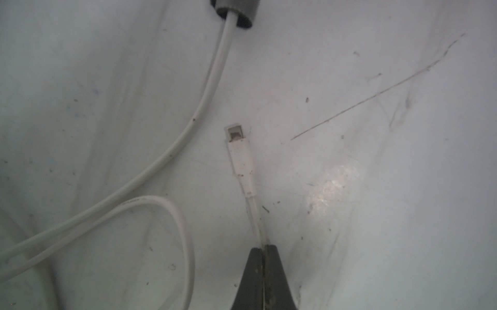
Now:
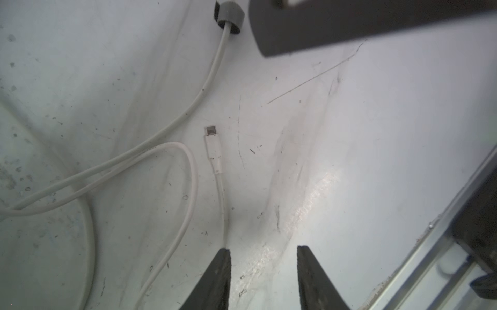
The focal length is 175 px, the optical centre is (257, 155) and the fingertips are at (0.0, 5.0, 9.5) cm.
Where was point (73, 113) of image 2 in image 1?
[20, 147]
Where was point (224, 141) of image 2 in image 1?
[227, 194]
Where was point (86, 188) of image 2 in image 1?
[43, 255]
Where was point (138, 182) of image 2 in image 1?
[109, 246]
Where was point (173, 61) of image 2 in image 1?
[148, 73]
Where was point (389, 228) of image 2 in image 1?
out of view
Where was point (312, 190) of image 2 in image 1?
[350, 268]
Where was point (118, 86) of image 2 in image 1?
[76, 110]
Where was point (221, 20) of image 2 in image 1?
[221, 8]
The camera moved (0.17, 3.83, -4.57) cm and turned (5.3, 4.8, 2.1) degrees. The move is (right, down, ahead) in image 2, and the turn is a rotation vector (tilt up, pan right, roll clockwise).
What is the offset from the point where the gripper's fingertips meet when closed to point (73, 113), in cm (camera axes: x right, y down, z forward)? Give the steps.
In image 1: (20, 147)
Lens distortion: small
Corrected for the turn = (20, 147) rotated by (-5.3, -4.8, -2.1) degrees = (-28, 173)
Parallax in x = -28 − 73 = -101 px
Pixels from centre = -28 − 257 = -285 px
Depth = (focal length × move right − pixels from centre × move ahead) / parallax = (175 × 0.17 − (-285) × (-4.57)) / (-101) = (29.75 − 1302.45) / (-101) = -1272.7 / (-101) = 12.6 cm
Right of the camera = (x − centre x) × depth / focal length = (73 − 257) × 12.6 / 175 = -13.2 cm
Down from the camera = (y − centre y) × depth / focal length = (113 − 155) × 12.6 / 175 = -3.0 cm
Offset = (right, down, depth) − fingertips = (-13.2, -3.0, 12.6) − (0.0, 5.0, 9.5) = (-13.2, -8.0, 3.1) cm
Between the fingers? no
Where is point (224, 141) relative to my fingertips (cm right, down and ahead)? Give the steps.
In image 1: (227, 194)
Lens distortion: small
Corrected for the turn = (227, 194) rotated by (-5.3, -4.8, -2.1) degrees = (212, 214)
Parallax in y = 214 − 141 = 73 px
Pixels from centre = 214 − 155 = 59 px
Depth = (focal length × move down − pixels from centre × move ahead) / parallax = (175 × 3.83 − 59 × (-4.57)) / 73 = (670.25 − (-269.63)) / 73 = 939.88 / 73 = 12.9 cm
Right of the camera = (x − centre x) × depth / focal length = (224 − 257) × 12.9 / 175 = -2.4 cm
Down from the camera = (y − centre y) × depth / focal length = (141 − 155) × 12.9 / 175 = -1.0 cm
Offset = (right, down, depth) − fingertips = (-2.4, -1.0, 12.9) − (0.0, 5.0, 9.5) = (-2.4, -6.0, 3.4) cm
Between the fingers? no
